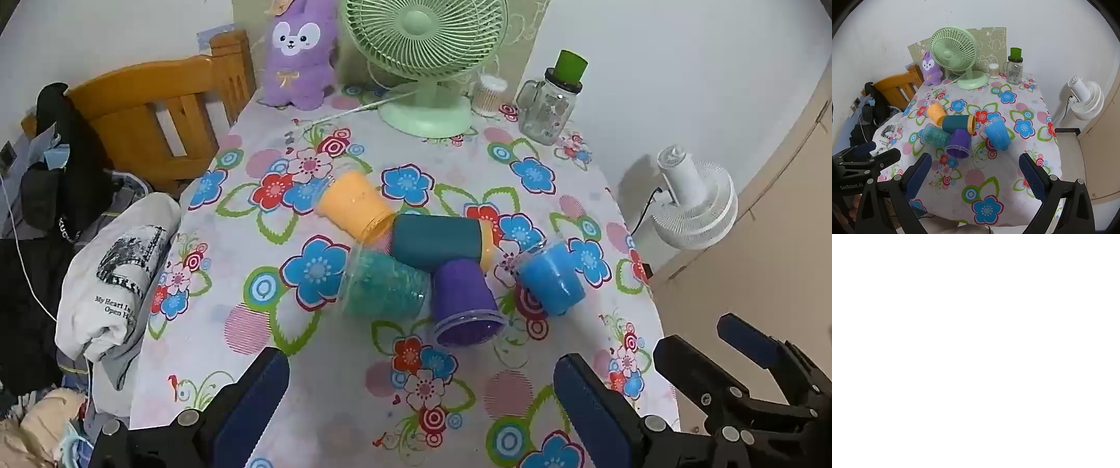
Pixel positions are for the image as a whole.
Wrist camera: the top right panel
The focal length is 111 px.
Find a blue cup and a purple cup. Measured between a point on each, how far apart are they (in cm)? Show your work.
Blue cup: pixel (997, 134), depth ≈ 30.9 cm
Purple cup: pixel (959, 144), depth ≈ 29.1 cm
Gap in the image plane ≈ 11.0 cm
Depth gap = 30.9 − 29.1 = 1.8 cm
Distance = √(gap in the image plane² + depth gap²) = √(11.0² + 1.8²) = 11.1 cm
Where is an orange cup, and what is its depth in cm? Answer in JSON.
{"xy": [936, 113], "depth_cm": 39.2}
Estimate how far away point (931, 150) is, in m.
0.365
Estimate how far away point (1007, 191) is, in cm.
25.5
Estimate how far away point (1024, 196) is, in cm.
23.6
